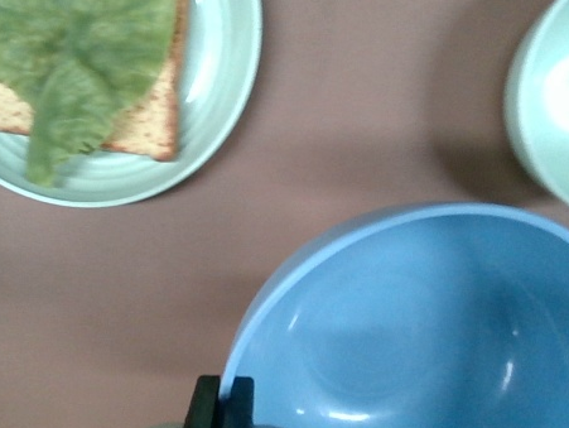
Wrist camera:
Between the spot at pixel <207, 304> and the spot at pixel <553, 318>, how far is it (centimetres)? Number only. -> 21.1
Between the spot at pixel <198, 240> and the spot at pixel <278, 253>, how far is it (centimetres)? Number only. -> 5.2
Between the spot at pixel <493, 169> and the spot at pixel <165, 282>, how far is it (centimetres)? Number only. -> 22.0
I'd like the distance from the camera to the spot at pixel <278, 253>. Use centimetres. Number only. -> 31.6
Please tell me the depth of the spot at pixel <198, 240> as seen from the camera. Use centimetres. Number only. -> 31.2
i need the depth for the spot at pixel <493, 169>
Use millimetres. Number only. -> 313
